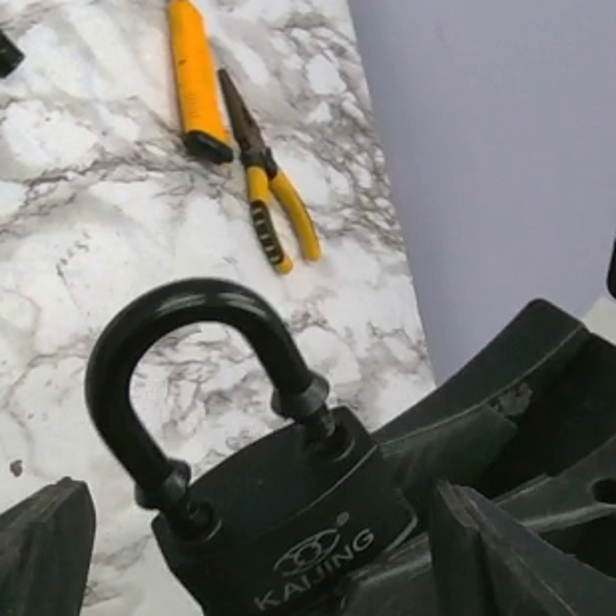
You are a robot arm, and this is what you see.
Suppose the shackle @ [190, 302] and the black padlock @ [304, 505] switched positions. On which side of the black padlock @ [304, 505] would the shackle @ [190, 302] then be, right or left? Right
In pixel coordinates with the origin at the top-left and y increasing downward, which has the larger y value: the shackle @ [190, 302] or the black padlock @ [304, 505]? The black padlock
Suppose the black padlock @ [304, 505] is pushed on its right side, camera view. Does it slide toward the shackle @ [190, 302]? Yes
